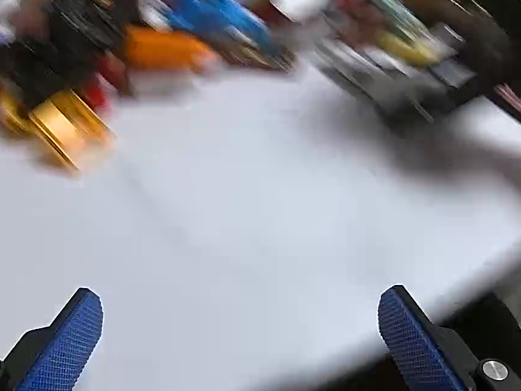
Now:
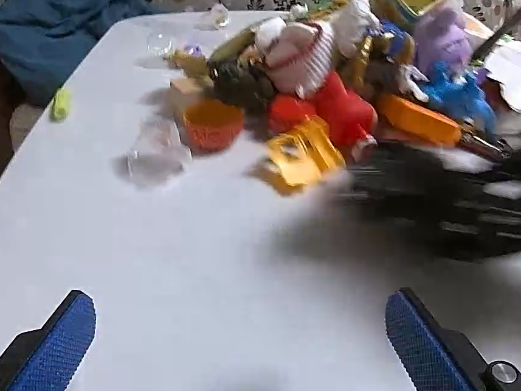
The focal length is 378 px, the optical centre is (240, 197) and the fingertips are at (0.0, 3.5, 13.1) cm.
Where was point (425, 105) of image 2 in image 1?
[167, 35]
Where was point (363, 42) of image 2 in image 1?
out of view
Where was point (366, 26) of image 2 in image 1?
out of view
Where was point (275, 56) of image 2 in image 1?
[22, 25]
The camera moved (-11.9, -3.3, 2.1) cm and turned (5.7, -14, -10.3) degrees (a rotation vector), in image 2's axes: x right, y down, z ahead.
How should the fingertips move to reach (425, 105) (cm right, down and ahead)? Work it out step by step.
Match in image 1: (167, 35)
Lens distortion: too large to triangulate
Depth by eye ~ 28.5 cm
Right of the camera ~ 15.6 cm
Down from the camera ~ -7.7 cm
Offset = (right, down, depth) - fingertips = (15.6, -7.7, 28.5) - (0.0, 3.5, 13.1) = (15.6, -11.2, 15.4) cm
If I closed now, would that point be between the fingertips? no
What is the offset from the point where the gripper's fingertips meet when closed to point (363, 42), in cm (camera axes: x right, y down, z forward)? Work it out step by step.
Match in image 1: out of view, so can't triangulate
Depth by eye ~ 28.0 cm
Right of the camera ~ 10.1 cm
Down from the camera ~ -12.7 cm
Offset = (right, down, depth) - fingertips = (10.1, -12.7, 28.0) - (0.0, 3.5, 13.1) = (10.1, -16.2, 14.9) cm
If I closed now, would that point be between the fingertips? no
